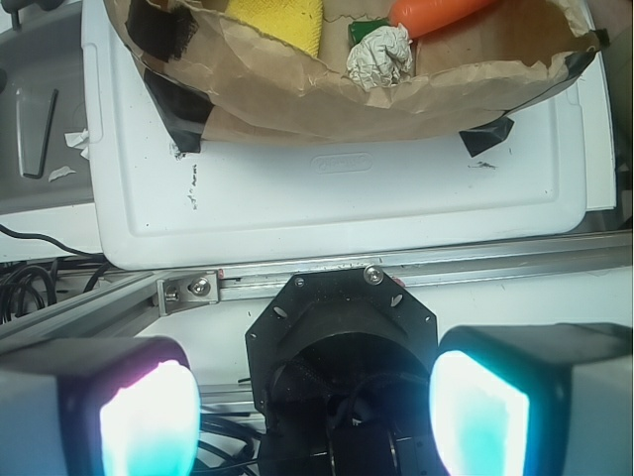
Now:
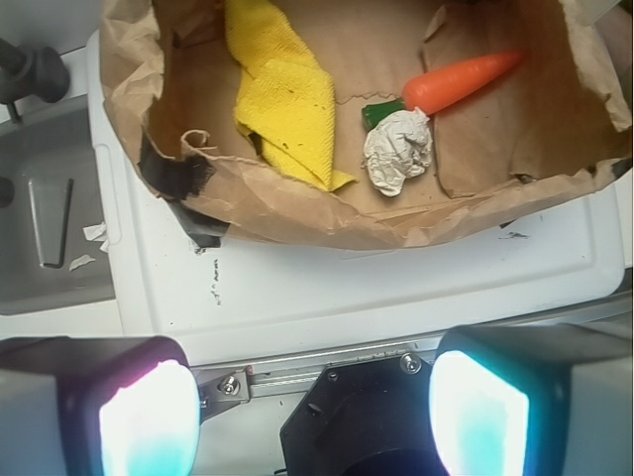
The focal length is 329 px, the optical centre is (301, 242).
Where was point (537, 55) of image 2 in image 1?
out of view
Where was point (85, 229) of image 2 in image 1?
[67, 135]
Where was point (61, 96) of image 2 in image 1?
[59, 4]
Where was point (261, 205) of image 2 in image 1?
[238, 65]
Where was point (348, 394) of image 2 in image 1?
[312, 301]
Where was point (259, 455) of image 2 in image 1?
[225, 363]
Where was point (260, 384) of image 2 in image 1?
[229, 288]
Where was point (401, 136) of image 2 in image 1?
[382, 48]
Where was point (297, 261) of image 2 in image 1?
[274, 172]
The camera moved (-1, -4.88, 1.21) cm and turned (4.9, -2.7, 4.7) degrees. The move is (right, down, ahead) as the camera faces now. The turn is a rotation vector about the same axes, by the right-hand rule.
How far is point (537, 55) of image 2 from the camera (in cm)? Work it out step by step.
In image 1: out of view, so can't triangulate
Depth ≈ 20.7 cm
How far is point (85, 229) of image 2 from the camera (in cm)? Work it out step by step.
In image 1: (67, 135)
Lens distortion: too large to triangulate
Depth ≈ 34.8 cm
